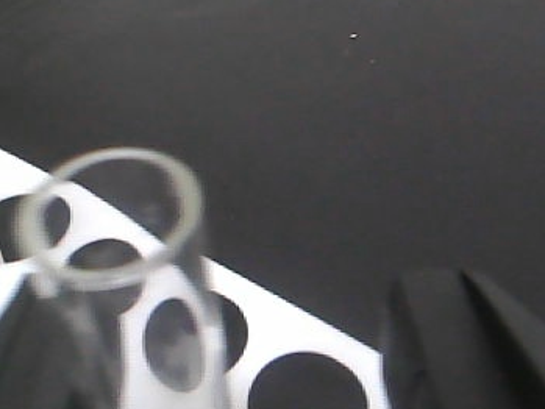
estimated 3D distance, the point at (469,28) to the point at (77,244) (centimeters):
30
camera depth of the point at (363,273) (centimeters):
31
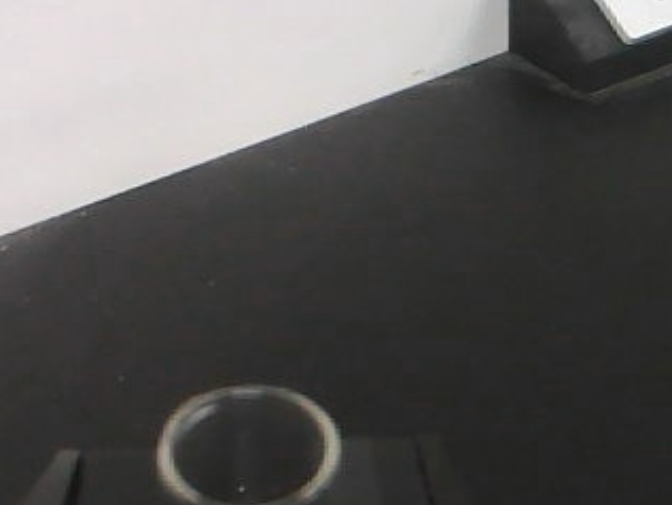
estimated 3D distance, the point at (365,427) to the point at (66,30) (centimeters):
30
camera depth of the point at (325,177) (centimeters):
67
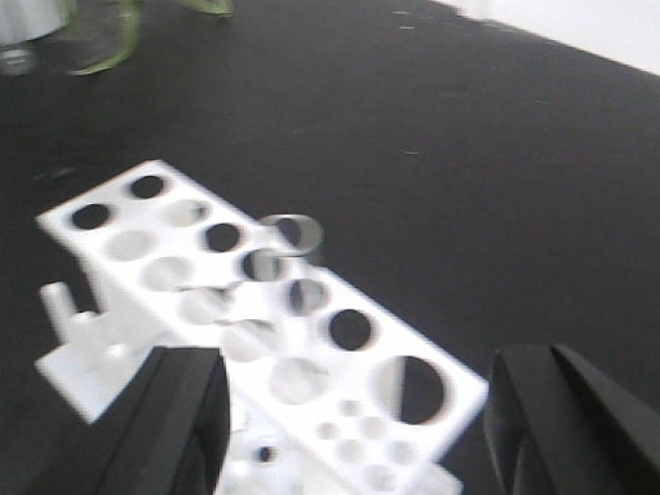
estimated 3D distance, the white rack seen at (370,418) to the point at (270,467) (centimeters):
9
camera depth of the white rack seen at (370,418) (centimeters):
24
